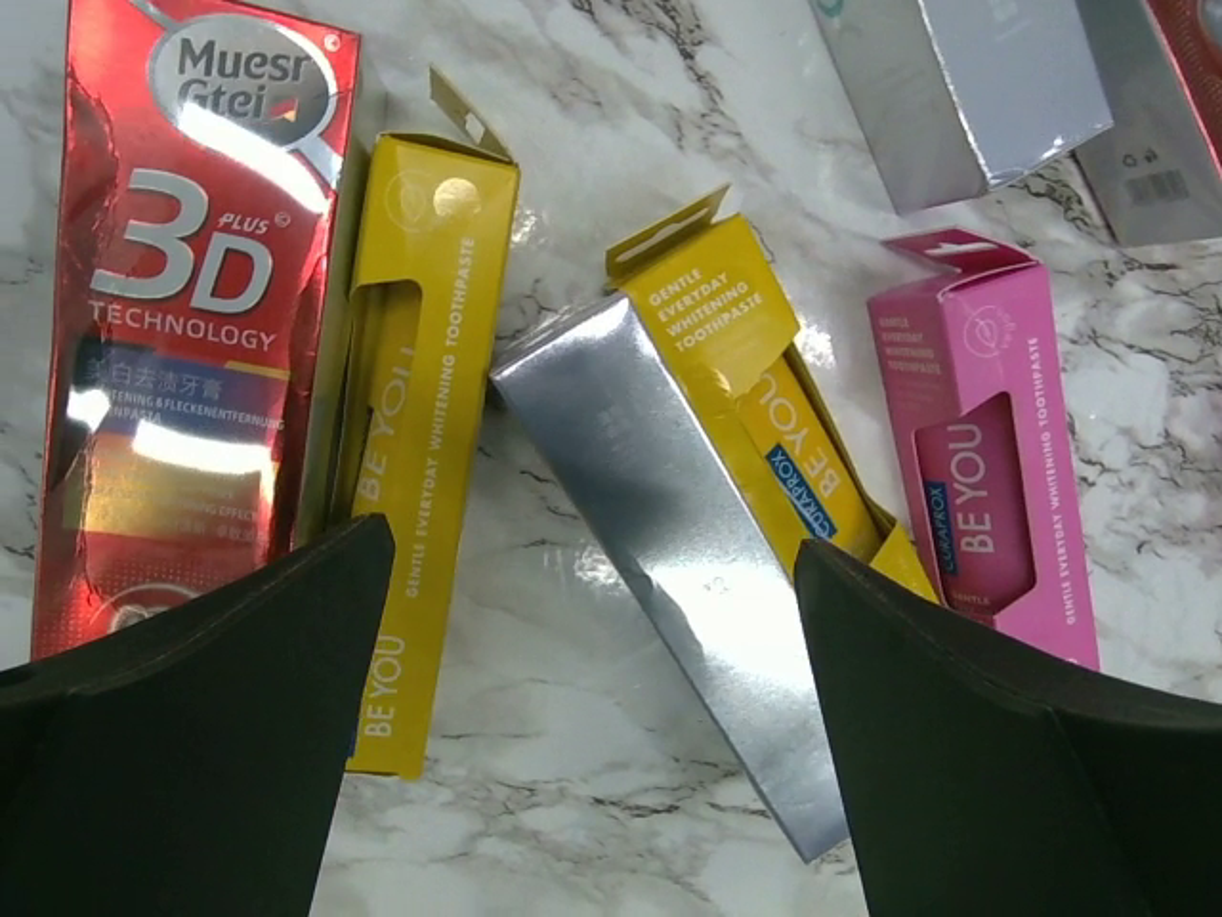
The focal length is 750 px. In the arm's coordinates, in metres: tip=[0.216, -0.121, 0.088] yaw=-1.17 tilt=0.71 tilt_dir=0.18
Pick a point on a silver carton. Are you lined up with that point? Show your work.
Silver carton: at (604, 411)
Going straight down, the gripper lands at: (546, 483)
Gap right in the picture ≈ 0.010 m
Gap up in the picture ≈ 0.026 m
Picture right, in the arm's axes = (cos(yaw), sin(yaw)) = (cos(-1.17), sin(-1.17)) = (0.390, -0.921)
Picture up, in the arm's axes = (-sin(yaw), cos(yaw)) = (0.921, 0.390)
Move = gap right × picture right + gap up × picture up = 0.010 × (0.390, -0.921) + 0.026 × (0.921, 0.390) = (0.028, 0.001) m
Target = tip + move = (0.216, -0.121) + (0.028, 0.001) = (0.244, -0.120) m
Length of the move = √(0.028² + 0.001²) = 0.028 m
Lined up (within 0.02 m)? 0.028 ≥ 0.02, so no
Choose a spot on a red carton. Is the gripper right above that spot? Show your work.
Red carton: at (218, 134)
Going straight down, the gripper lands at: (546, 483)
Gap right in the picture ≈ -0.072 m
Gap up in the picture ≈ 0.087 m
Picture right, in the arm's axes = (cos(yaw), sin(yaw)) = (cos(-1.17), sin(-1.17)) = (0.390, -0.921)
Picture up, in the arm's axes = (-sin(yaw), cos(yaw)) = (0.921, 0.390)
Move = gap right × picture right + gap up × picture up = -0.072 × (0.390, -0.921) + 0.087 × (0.921, 0.390) = (0.052, 0.100) m
Target = tip + move = (0.216, -0.121) + (0.052, 0.100) = (0.268, -0.021) m
Length of the move = √(0.052² + 0.100²) = 0.113 m
Lined up (within 0.02 m)? 0.113 ≥ 0.02, so no
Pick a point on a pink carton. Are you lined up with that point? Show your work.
Pink carton: at (965, 339)
Going straight down, the gripper lands at: (546, 483)
Gap right in the picture ≈ 0.108 m
Gap up in the picture ≈ 0.042 m
Picture right, in the arm's axes = (cos(yaw), sin(yaw)) = (cos(-1.17), sin(-1.17)) = (0.390, -0.921)
Picture up, in the arm's axes = (-sin(yaw), cos(yaw)) = (0.921, 0.390)
Move = gap right × picture right + gap up × picture up = 0.108 × (0.390, -0.921) + 0.042 × (0.921, 0.390) = (0.081, -0.083) m
Target = tip + move = (0.216, -0.121) + (0.081, -0.083) = (0.297, -0.204) m
Length of the move = √(0.081² + (-0.083)²) = 0.116 m
Lined up (within 0.02 m)? 0.116 ≥ 0.02, so no
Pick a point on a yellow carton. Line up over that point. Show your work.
Yellow carton: at (443, 199)
Going straight down, the gripper lands at: (546, 483)
Gap right in the picture ≈ -0.026 m
Gap up in the picture ≈ 0.075 m
Picture right, in the arm's axes = (cos(yaw), sin(yaw)) = (cos(-1.17), sin(-1.17)) = (0.390, -0.921)
Picture up, in the arm's axes = (-sin(yaw), cos(yaw)) = (0.921, 0.390)
Move = gap right × picture right + gap up × picture up = -0.026 × (0.390, -0.921) + 0.075 × (0.921, 0.390) = (0.059, 0.053) m
Target = tip + move = (0.216, -0.121) + (0.059, 0.053) = (0.275, -0.068) m
Length of the move = √(0.059² + 0.053²) = 0.079 m
Lined up before the move (within 0.02 m)? 0.079 ≥ 0.02, so no
